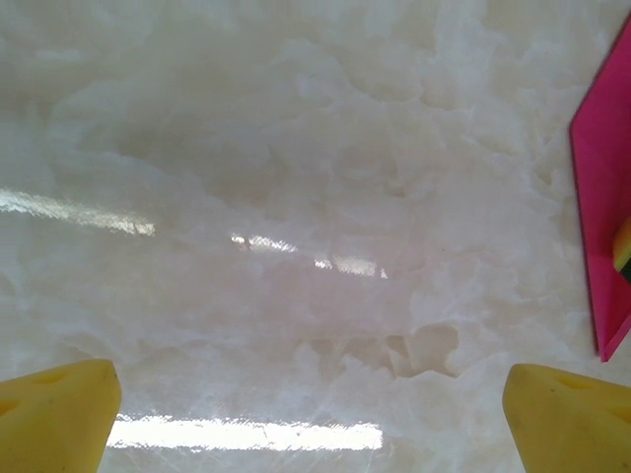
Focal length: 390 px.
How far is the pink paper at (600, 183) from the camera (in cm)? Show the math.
True size ~ 15.5 cm
Opposite edges: (600, 71), (600, 357)
Size in the image = 357 - 71 = 286 px
Distance = focal length * true size / size in the image = 390 * 15.5 / 286 = 21.1 cm
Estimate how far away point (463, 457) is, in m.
0.20
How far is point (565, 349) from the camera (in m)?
0.21
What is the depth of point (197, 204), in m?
0.15
